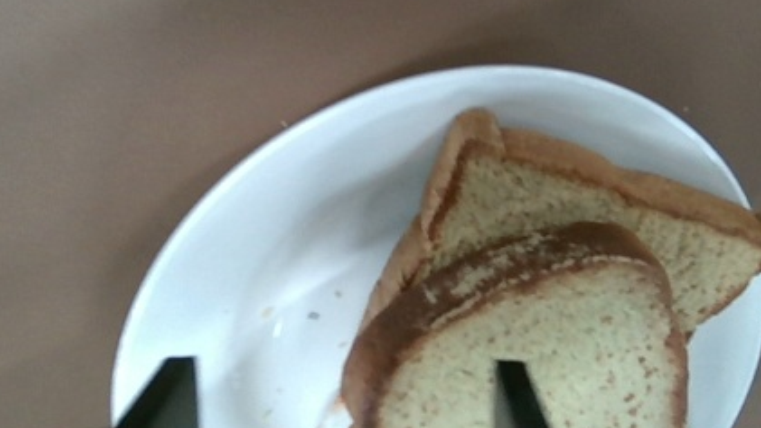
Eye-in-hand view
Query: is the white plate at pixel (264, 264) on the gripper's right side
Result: No.
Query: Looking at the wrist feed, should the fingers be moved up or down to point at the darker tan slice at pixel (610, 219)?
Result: Up.
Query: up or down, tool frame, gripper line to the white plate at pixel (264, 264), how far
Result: 1.2 cm up.
